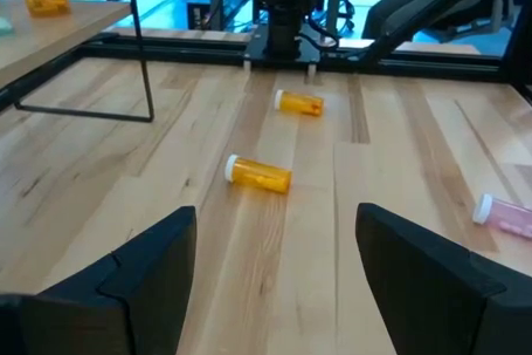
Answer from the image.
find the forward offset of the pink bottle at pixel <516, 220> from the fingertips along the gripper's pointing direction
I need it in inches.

Roughly 7.3 in.

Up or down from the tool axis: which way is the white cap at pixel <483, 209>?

It's down.

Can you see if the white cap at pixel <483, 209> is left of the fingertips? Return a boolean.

False

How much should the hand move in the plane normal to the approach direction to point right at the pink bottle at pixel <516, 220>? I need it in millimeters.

Move 223 mm right and 105 mm down.

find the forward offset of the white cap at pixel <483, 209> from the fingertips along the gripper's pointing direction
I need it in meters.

0.197 m ahead.

